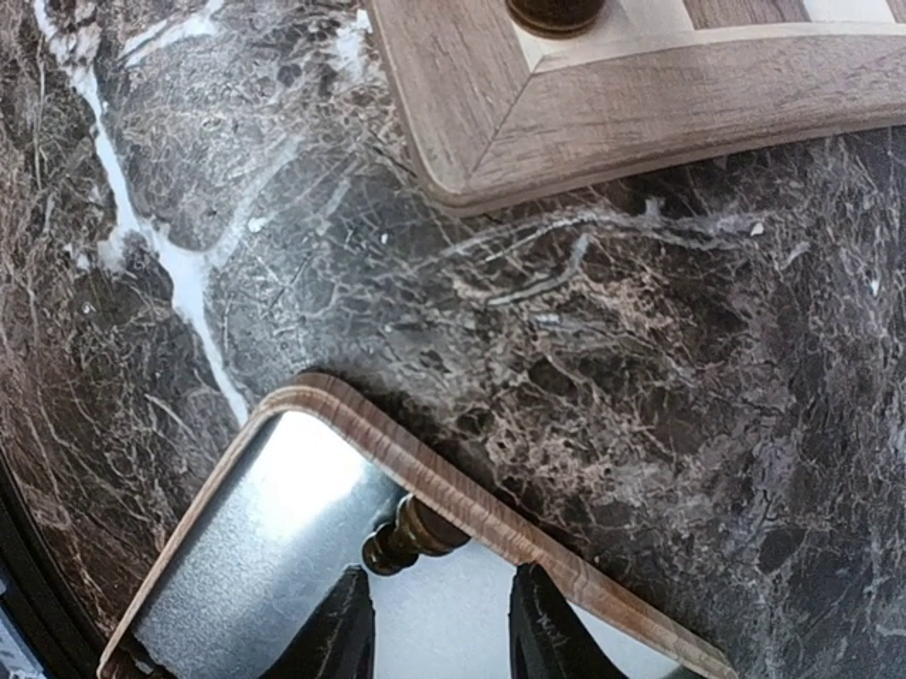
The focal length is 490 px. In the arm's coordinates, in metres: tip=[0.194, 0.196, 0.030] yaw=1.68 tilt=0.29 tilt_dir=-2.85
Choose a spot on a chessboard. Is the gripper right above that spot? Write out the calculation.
Chessboard: pixel (517, 116)
Where the gripper would land: (442, 568)
Offset right in the picture ≈ 0.013 m
Offset up in the picture ≈ 0.090 m
Picture right, in the arm's axes = (cos(yaw), sin(yaw)) = (cos(1.68), sin(1.68)) = (-0.109, 0.994)
Picture up, in the arm's axes = (-sin(yaw), cos(yaw)) = (-0.994, -0.109)
Move = offset right × picture right + offset up × picture up = 0.013 × (-0.109, 0.994) + 0.090 × (-0.994, -0.109) = (-0.091, 0.003) m
Goal = tip + move = (0.194, 0.196) + (-0.091, 0.003) = (0.103, 0.199) m
Distance to move = √((-0.091)² + 0.003²) = 0.091 m
Lined up (within 0.02 m)? 0.091 ≥ 0.02, so no
